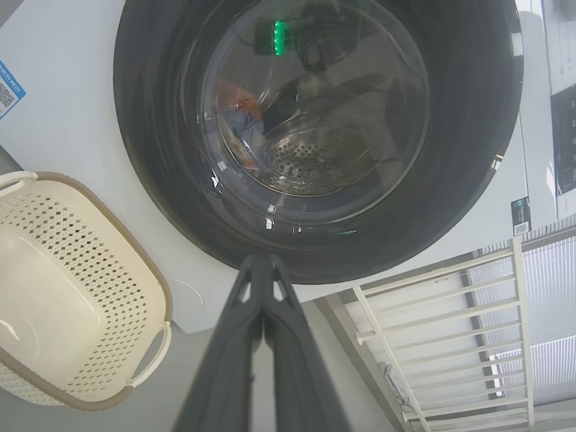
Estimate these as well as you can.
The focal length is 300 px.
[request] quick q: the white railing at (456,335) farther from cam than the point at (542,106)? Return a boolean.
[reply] True
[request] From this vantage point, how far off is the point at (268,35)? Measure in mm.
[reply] Close to 341 millimetres.
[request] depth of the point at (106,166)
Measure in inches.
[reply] Somewhere near 17 inches.
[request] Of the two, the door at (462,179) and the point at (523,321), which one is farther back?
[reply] The point at (523,321) is the farther one.
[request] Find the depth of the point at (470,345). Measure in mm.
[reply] I'd estimate 1480 millimetres.
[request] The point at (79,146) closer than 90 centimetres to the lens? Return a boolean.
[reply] True
